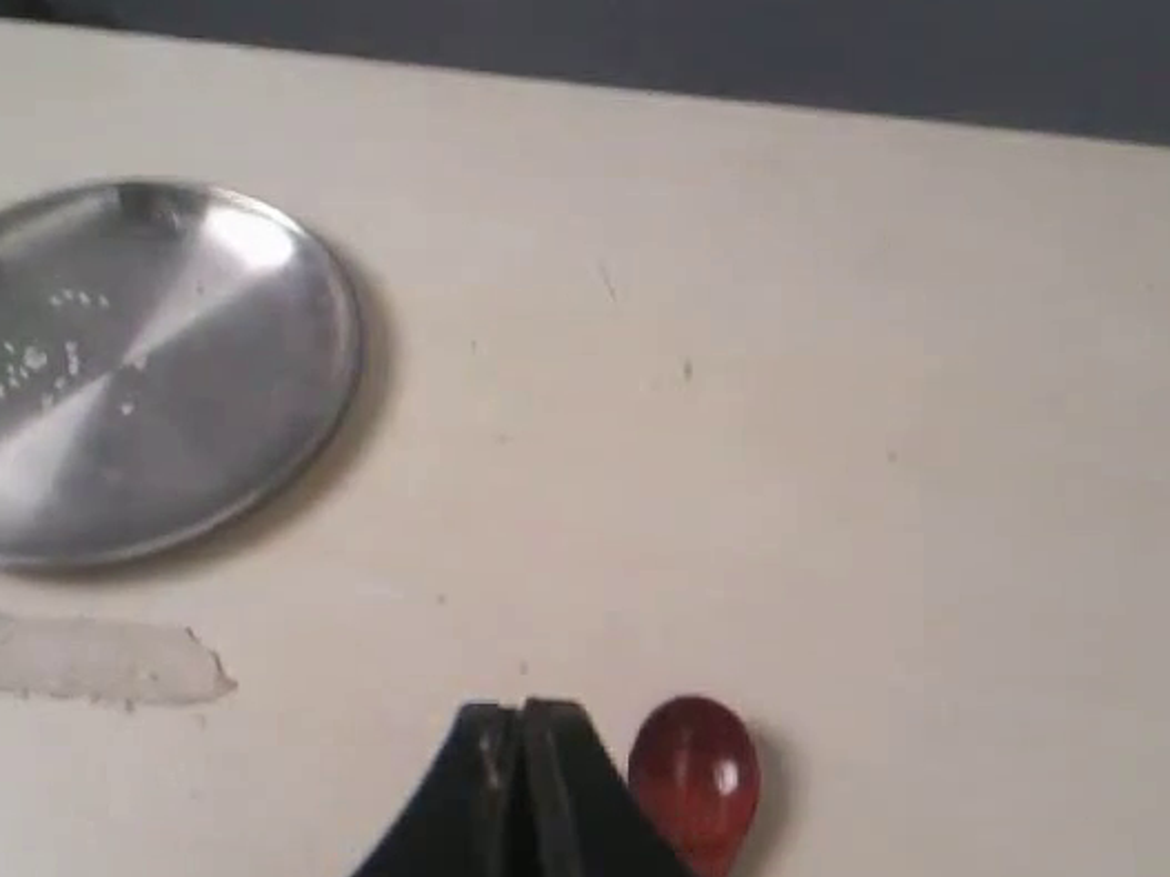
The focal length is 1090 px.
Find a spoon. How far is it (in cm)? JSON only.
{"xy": [693, 767], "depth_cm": 32.9}
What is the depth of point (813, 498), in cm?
40.5
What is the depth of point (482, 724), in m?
0.108
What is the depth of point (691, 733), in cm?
33.4
